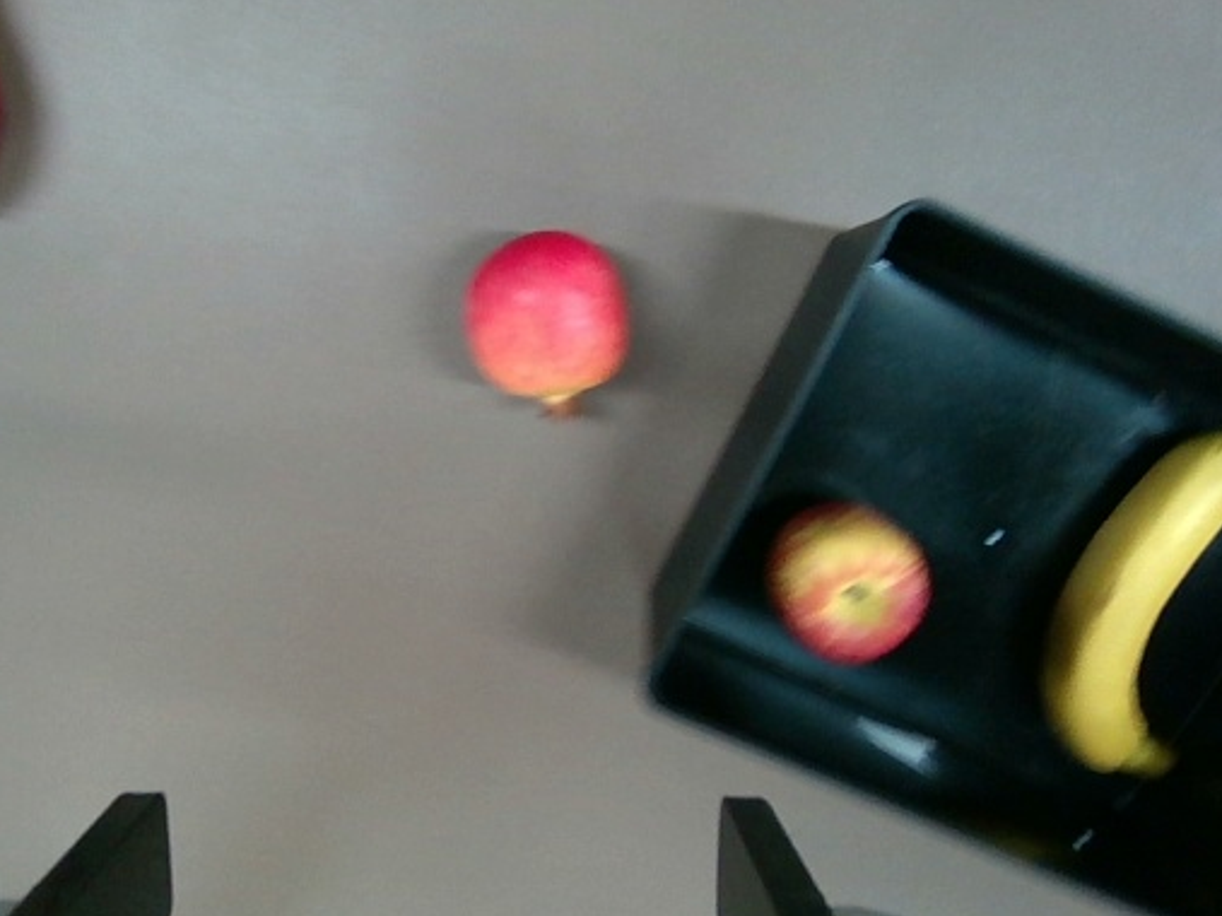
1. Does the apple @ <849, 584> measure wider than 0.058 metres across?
yes
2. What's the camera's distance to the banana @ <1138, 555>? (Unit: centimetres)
45.3 centimetres
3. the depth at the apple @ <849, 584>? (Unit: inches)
17.2 inches
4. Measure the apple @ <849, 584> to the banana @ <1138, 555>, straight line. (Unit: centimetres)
15.0 centimetres
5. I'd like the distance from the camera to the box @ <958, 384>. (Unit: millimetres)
472 millimetres
